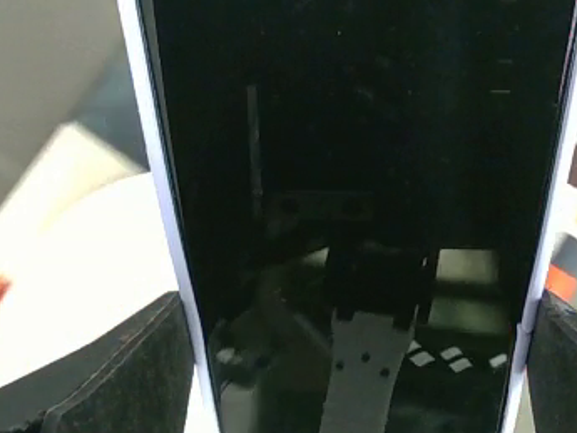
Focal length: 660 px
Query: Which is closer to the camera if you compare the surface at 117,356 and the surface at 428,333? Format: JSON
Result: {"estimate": "surface at 117,356"}
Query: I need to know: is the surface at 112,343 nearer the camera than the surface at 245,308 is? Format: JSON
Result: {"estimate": true}
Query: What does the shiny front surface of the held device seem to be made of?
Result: It seems to be made of smooth, reflective glass.
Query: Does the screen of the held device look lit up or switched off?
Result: The screen looks switched off, showing only dark reflections.
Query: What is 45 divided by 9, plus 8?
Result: 13
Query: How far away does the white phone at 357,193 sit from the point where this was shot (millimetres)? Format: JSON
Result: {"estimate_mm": 121}
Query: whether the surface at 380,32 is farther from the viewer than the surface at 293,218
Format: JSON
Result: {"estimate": false}
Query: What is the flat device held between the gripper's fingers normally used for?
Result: Making calls and using apps
